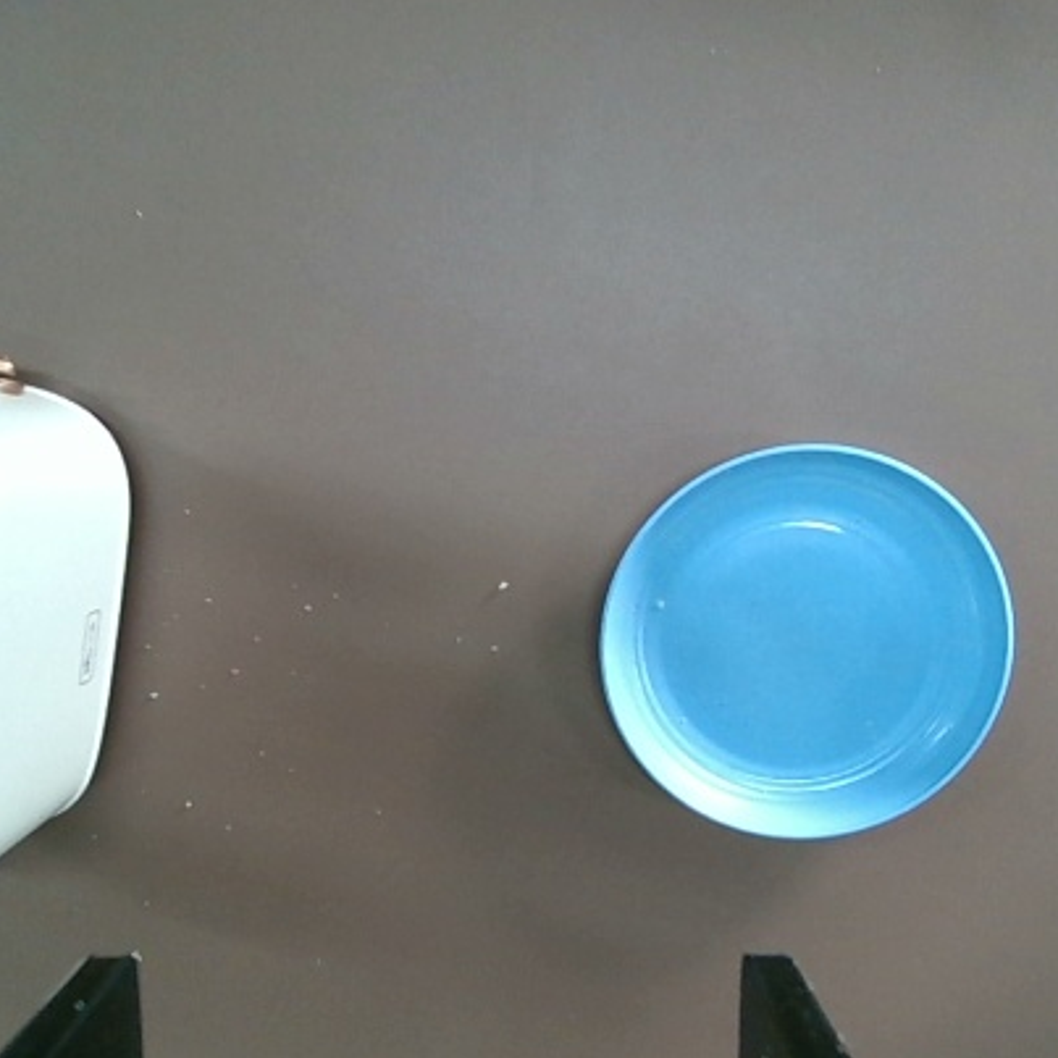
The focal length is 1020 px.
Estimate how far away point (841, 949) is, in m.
0.552
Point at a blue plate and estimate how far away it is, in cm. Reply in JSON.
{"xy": [804, 652], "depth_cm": 51.5}
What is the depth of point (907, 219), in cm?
47.8
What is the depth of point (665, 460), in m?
0.508
